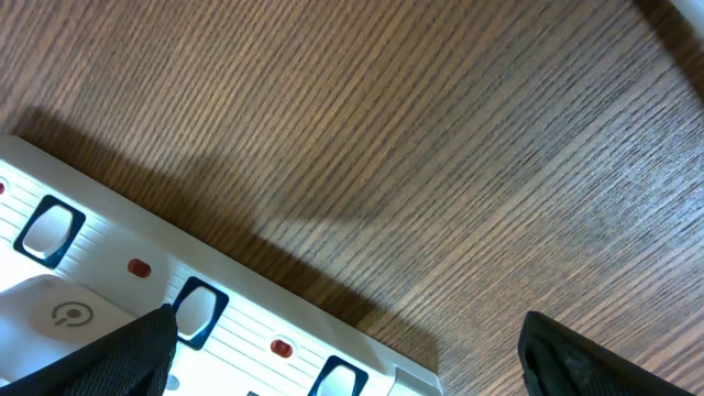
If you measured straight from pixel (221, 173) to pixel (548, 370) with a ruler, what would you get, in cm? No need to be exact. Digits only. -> 11
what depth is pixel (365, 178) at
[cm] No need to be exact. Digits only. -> 12
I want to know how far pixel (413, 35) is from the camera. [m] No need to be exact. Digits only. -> 0.11
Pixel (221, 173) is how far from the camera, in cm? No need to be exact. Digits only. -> 13
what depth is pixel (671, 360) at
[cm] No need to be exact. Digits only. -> 13
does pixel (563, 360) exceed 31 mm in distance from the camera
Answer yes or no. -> Yes
